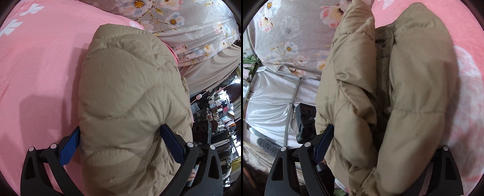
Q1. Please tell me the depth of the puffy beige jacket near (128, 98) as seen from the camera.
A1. 97 mm

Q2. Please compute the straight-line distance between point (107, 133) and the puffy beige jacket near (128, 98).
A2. 42 mm

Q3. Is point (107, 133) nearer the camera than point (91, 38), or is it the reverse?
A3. point (107, 133)

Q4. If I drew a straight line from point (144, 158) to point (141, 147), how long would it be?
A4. 19 mm

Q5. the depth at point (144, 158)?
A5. 95 mm

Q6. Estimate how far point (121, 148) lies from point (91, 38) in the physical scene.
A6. 276 mm

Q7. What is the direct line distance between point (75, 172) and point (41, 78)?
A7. 160 mm

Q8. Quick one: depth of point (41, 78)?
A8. 113 mm

